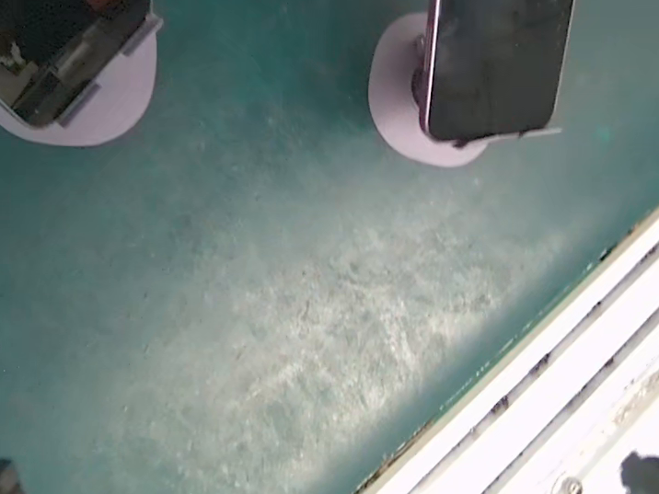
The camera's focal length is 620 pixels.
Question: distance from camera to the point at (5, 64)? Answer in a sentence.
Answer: The point at (5, 64) is at a depth of 0.21 meters.

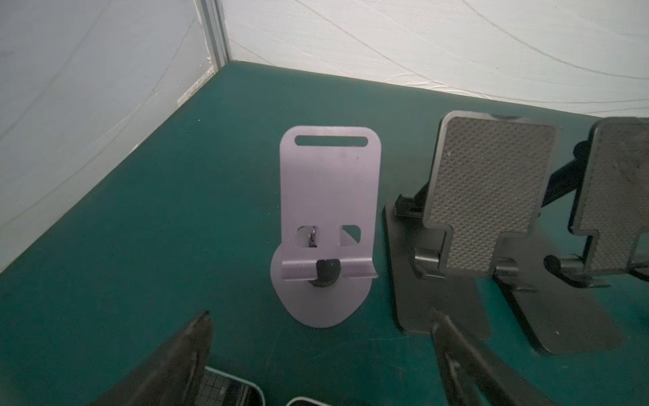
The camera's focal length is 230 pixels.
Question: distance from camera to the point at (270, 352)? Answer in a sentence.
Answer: The point at (270, 352) is at a depth of 0.16 meters.

